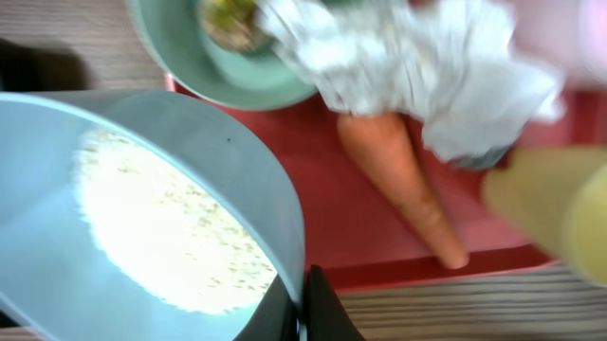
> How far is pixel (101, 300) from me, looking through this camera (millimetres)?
128
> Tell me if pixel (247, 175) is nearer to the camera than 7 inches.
yes
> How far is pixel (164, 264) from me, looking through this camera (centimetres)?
13.0
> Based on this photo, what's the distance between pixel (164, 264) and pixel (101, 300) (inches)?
1.2
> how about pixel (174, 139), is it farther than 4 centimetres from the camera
yes
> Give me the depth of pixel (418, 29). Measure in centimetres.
13.1
